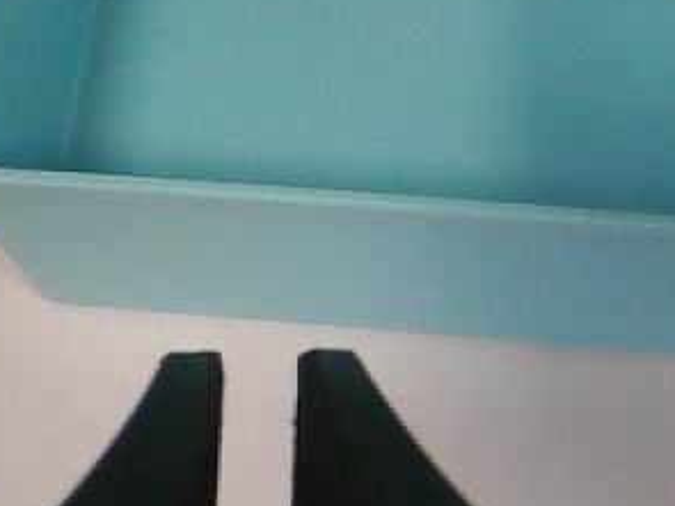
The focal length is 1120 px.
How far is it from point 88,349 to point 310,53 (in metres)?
0.13

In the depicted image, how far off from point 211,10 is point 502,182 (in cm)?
12.1

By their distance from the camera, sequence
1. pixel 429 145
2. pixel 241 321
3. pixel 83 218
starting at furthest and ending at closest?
pixel 429 145
pixel 241 321
pixel 83 218

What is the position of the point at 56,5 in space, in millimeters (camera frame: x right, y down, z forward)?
(-91, -80, 354)

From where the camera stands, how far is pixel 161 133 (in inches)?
14.89

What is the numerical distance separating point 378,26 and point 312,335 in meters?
0.12

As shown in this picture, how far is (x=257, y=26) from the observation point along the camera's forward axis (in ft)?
1.30

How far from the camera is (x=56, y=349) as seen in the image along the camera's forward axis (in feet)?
1.14

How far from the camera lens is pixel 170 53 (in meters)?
0.39

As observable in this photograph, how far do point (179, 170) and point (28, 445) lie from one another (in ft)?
0.33

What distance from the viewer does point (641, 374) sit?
0.35 m

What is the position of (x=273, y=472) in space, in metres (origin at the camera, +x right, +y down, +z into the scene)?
(-0.019, 0.064, 0.337)

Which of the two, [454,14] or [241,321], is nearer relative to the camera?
[241,321]

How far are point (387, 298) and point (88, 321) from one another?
0.318 feet

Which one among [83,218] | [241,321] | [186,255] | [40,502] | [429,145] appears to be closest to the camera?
[83,218]

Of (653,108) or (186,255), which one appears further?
(653,108)

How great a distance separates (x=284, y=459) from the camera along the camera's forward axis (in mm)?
339

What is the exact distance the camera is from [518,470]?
341mm

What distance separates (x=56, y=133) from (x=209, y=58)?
0.06 meters

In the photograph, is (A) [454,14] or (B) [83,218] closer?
(B) [83,218]

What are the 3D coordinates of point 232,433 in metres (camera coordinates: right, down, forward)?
(-0.032, 0.054, 0.340)

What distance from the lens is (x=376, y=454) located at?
0.09 meters

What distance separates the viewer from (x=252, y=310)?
13.56 inches
